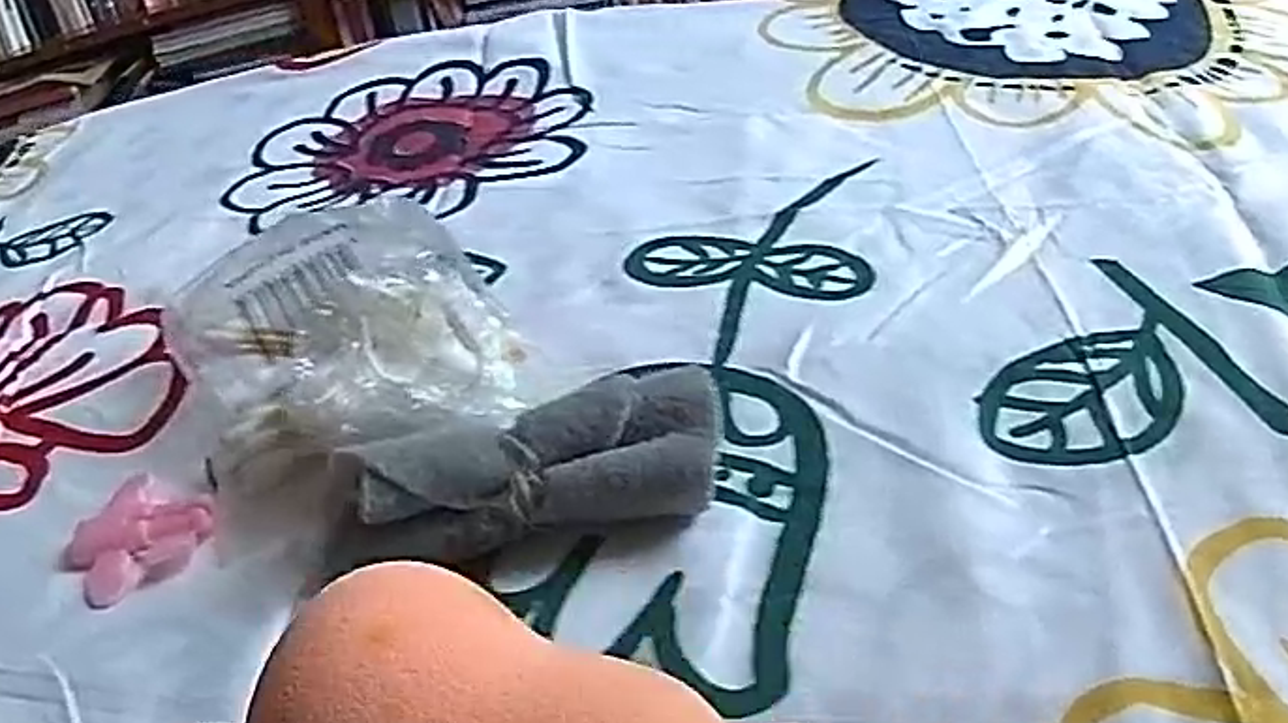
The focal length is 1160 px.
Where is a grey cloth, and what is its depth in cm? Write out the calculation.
Location: (631, 446)
Endpoints: (346, 509), (717, 430)
Apparent size = sqrt((717 - 346)**2 + (509 - 430)**2) = 379 px
Real size ~ 7.8 cm
Depth = focal length * real size / apparent size = 1160 * 7.8 / 379 = 23.9 cm
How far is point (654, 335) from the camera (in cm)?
29.1
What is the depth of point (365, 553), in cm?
23.9
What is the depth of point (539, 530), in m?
0.246
